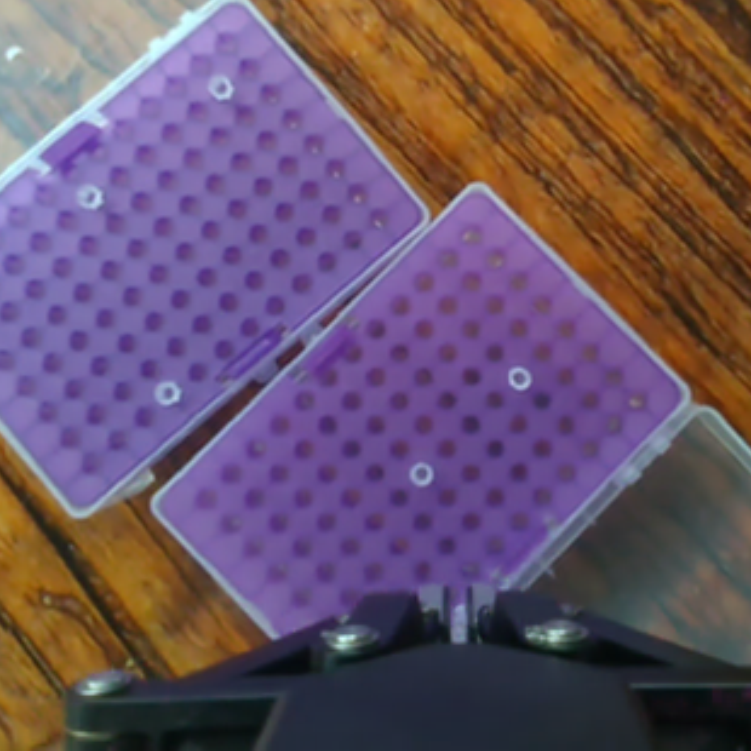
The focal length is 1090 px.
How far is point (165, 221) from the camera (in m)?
0.29
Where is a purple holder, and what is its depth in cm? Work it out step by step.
Position in the image: (134, 274)
Endpoints: (57, 135), (258, 371)
Span in the image = sqrt((258 - 57)^2 + (371 - 135)^2) = 310 px
Real span: about 8.1 cm
Depth = focal length * real span / span in the image = 1090 * 8.1 / 310 = 28.5 cm
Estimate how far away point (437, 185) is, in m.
0.33
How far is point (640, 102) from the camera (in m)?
0.34
